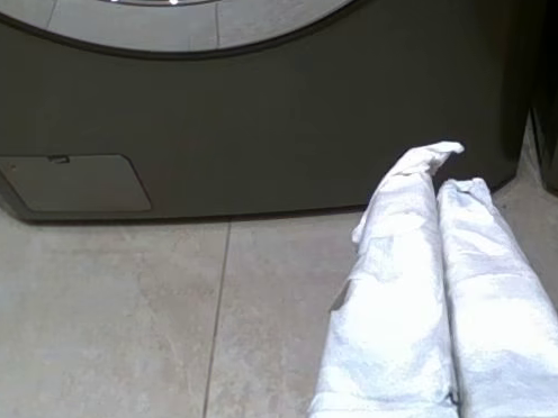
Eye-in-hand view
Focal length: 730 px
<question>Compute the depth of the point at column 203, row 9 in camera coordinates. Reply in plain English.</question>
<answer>Around 26.8 inches.</answer>
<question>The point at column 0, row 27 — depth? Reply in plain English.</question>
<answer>It's roughly 28.5 inches from the lens.</answer>
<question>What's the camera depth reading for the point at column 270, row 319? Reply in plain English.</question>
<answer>About 34.9 inches.</answer>
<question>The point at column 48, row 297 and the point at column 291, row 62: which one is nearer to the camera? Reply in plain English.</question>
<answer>The closer one is the point at column 291, row 62.</answer>
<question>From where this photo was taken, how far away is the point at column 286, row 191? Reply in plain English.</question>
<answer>The point at column 286, row 191 sits about 36.1 inches away.</answer>
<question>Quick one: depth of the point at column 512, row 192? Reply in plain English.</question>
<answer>The point at column 512, row 192 sits about 36.9 inches away.</answer>
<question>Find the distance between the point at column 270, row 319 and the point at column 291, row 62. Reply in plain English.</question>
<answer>My estimate is 12.4 inches.</answer>
